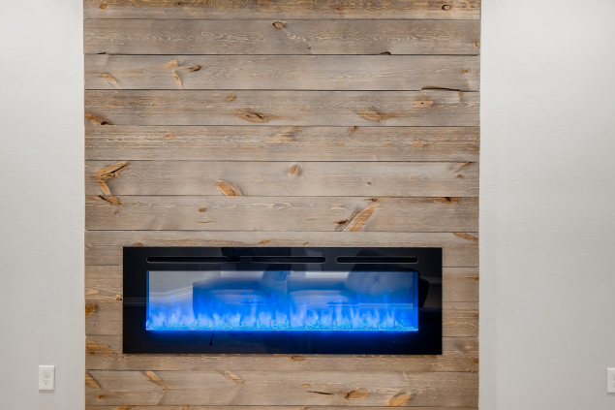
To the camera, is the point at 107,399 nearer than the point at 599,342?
Yes

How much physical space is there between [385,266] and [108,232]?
49.1 inches

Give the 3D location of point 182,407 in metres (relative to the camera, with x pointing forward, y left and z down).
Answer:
(2.49, 0.56, 0.90)

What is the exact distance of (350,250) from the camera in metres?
2.57

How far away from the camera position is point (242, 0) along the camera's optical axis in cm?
251

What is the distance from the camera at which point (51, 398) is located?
102 inches

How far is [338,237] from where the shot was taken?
257 centimetres

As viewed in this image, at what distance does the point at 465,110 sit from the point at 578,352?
129 cm

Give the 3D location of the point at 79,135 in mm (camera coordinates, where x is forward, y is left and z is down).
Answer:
(2590, 1080, -332)

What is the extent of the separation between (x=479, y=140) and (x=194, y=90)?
4.36 ft

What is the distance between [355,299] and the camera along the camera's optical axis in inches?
102

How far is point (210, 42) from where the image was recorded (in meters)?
2.50

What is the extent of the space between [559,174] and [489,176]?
33 centimetres

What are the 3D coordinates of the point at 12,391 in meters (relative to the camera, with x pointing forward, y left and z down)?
(2.57, 1.41, 0.89)

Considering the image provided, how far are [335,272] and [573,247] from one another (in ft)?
3.87

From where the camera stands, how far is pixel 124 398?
8.10 ft

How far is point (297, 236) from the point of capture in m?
2.55

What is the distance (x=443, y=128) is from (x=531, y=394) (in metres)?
1.34

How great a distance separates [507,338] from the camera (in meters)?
2.85
